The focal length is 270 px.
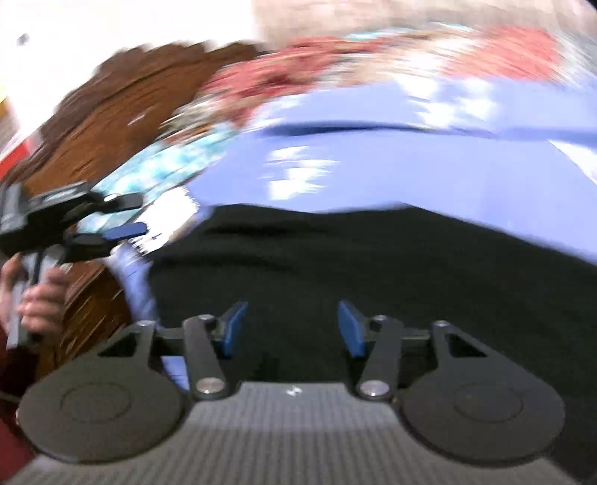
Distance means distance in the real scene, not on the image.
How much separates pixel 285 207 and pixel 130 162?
70.7cm

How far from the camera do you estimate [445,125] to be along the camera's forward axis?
383 millimetres

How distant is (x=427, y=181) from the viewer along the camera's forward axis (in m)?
0.317

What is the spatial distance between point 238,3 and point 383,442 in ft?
4.668

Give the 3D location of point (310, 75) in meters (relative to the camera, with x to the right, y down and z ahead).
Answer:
(0.063, -0.526, 0.780)

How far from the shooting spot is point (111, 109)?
74.0cm

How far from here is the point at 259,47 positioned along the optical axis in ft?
3.365

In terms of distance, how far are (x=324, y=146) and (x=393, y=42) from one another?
1.915ft

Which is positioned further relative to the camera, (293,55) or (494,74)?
(293,55)

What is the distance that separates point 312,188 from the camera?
1.355ft

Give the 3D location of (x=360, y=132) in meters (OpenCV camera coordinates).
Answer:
(0.140, -0.214, 0.517)

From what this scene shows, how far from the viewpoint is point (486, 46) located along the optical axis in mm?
391

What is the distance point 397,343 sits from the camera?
73 mm

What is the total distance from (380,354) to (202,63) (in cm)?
116.8

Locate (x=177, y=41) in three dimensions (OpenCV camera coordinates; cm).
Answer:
(-46.5, -80.6, 84.3)

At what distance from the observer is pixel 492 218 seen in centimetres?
22.4

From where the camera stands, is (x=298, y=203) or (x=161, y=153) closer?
(x=298, y=203)

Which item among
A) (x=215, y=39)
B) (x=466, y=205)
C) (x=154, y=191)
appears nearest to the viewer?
(x=466, y=205)

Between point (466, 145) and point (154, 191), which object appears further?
point (154, 191)

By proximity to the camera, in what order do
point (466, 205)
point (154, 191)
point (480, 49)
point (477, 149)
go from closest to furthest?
point (466, 205), point (477, 149), point (480, 49), point (154, 191)

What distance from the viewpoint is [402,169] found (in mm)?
360

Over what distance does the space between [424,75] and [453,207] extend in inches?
14.37

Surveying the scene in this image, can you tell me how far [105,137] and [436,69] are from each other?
0.994 m
